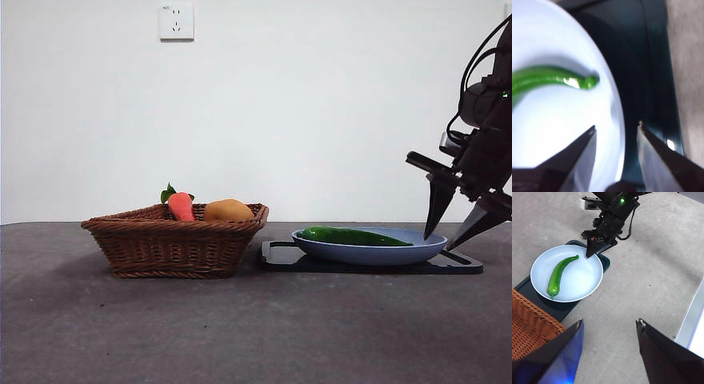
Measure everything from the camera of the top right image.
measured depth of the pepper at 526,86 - 15.8cm
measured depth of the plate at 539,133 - 18.9cm
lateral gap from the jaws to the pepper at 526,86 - left by 7.3cm
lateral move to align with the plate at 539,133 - left by 7.5cm
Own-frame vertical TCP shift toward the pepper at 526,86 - up
